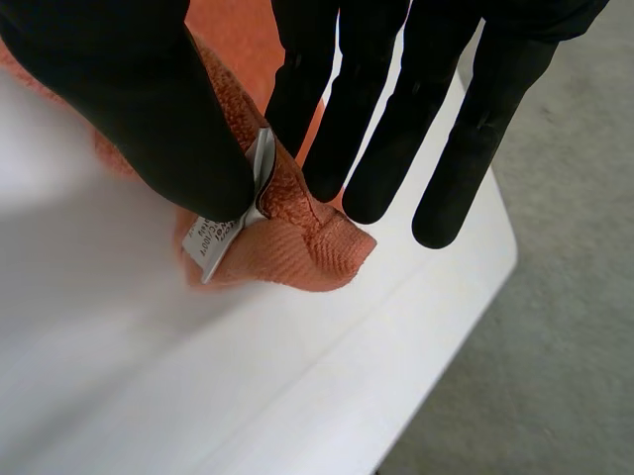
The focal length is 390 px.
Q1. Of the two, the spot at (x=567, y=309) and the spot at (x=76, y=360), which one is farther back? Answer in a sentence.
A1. Of the spot at (x=567, y=309) and the spot at (x=76, y=360), the more distant from the viewpoint is the spot at (x=567, y=309).

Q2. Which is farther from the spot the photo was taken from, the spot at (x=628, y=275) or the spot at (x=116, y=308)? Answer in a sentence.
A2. Comparing the spot at (x=628, y=275) with the spot at (x=116, y=308), the object at greater depth is the spot at (x=628, y=275).

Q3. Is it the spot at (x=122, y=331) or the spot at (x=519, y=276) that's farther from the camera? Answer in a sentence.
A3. Between the spot at (x=122, y=331) and the spot at (x=519, y=276), the more distant from the lens is the spot at (x=519, y=276).

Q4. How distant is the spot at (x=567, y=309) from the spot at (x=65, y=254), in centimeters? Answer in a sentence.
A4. The real-world distance between the spot at (x=65, y=254) and the spot at (x=567, y=309) is approximately 76.7 centimeters.

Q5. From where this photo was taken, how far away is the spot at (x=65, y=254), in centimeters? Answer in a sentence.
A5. The spot at (x=65, y=254) lies at roughly 22.7 centimeters from the camera.

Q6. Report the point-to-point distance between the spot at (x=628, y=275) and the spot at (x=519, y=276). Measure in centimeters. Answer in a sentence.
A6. Between the spot at (x=628, y=275) and the spot at (x=519, y=276), the distance is 16.2 centimeters.

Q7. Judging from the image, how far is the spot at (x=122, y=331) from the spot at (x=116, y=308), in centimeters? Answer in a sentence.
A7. The Euclidean distance from the spot at (x=122, y=331) to the spot at (x=116, y=308) measures 1.6 centimeters.

